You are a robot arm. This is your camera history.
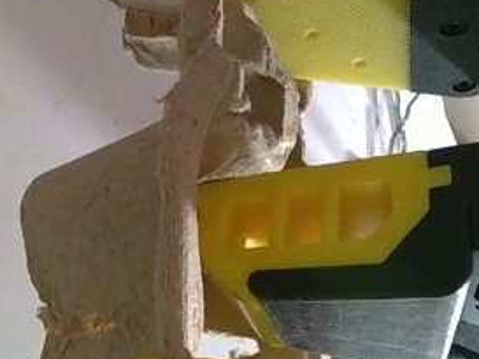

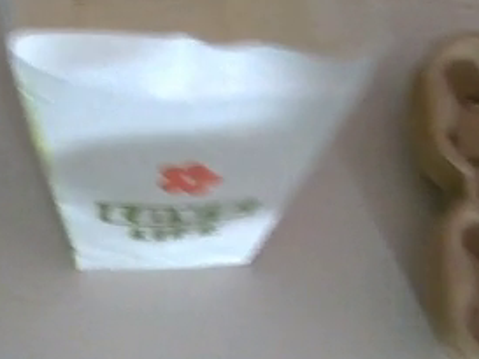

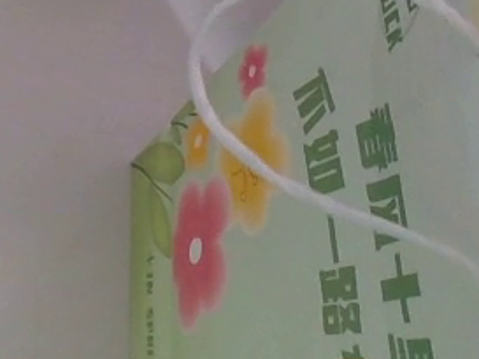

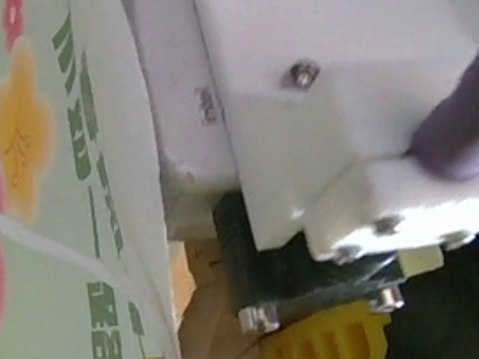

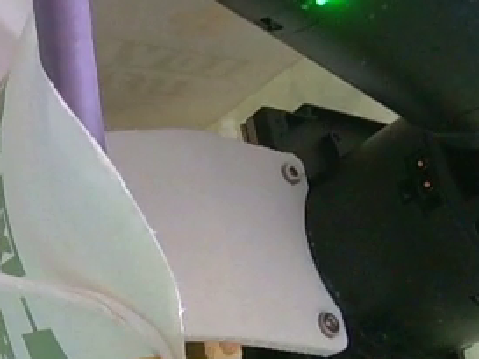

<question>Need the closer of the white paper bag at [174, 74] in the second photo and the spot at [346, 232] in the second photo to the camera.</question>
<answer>The white paper bag at [174, 74] in the second photo</answer>
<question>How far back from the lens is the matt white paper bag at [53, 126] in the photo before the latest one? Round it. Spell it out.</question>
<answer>Six inches</answer>
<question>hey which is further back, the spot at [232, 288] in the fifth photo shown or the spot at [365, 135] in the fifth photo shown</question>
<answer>The spot at [365, 135] in the fifth photo shown</answer>
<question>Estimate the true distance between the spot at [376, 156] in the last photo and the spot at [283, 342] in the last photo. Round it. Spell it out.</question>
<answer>Two inches</answer>
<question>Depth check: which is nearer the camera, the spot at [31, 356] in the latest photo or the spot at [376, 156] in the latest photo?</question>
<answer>The spot at [31, 356] in the latest photo</answer>
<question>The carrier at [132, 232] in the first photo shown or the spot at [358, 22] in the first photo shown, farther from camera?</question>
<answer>The spot at [358, 22] in the first photo shown</answer>
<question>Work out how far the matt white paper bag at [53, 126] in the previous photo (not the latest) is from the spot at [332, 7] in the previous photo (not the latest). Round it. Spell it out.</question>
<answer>Three inches</answer>
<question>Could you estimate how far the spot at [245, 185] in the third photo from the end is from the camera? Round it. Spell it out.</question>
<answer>Eleven inches</answer>
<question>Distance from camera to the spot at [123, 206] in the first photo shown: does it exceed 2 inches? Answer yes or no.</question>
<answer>Yes</answer>
